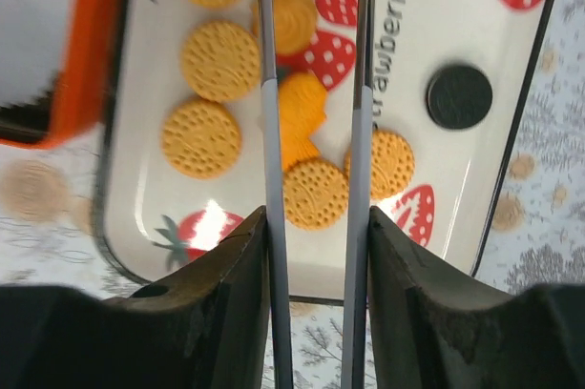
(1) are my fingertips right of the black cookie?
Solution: No.
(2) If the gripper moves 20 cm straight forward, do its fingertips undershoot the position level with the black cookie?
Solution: No.
